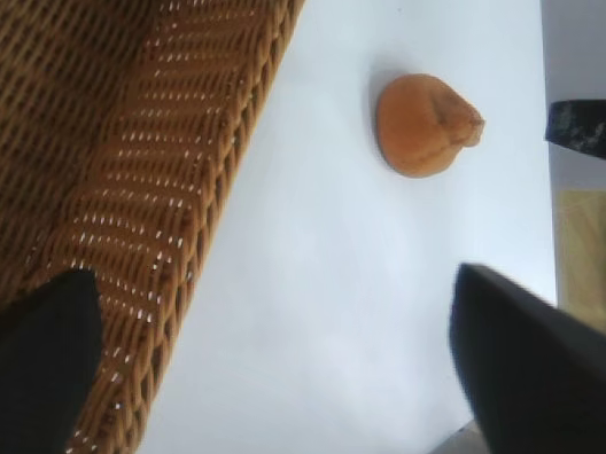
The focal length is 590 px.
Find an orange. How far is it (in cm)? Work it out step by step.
Location: (425, 125)
Edge pixels: (388, 83), (453, 162)
Apparent size = sqrt((453 - 388)^2 + (162 - 83)^2) = 102 px
Real size: about 8.1 cm
Distance from the camera = focal length * real size / apparent size = 590 * 8.1 / 102 = 46.9 cm
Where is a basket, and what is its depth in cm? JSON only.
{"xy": [196, 170], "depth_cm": 24.4}
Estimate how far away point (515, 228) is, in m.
0.642
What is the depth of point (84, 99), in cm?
28.8
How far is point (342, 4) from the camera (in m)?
0.448
